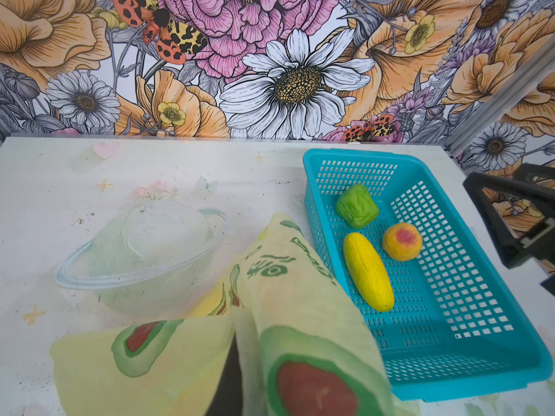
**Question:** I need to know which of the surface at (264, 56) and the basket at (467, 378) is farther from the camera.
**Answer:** the surface at (264, 56)

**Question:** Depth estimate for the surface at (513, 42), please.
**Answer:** 57 cm

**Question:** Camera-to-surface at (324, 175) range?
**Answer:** 49 cm

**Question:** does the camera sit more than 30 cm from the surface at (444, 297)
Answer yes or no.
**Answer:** yes

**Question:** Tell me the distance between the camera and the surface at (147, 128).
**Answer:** 52 cm

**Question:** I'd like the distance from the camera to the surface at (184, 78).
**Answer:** 45 cm

